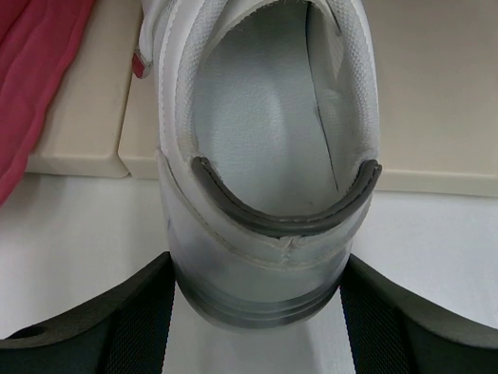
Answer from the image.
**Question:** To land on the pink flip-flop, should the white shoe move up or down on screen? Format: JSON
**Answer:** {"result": "up"}

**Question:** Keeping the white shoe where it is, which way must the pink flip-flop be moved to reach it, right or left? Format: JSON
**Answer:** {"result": "right"}

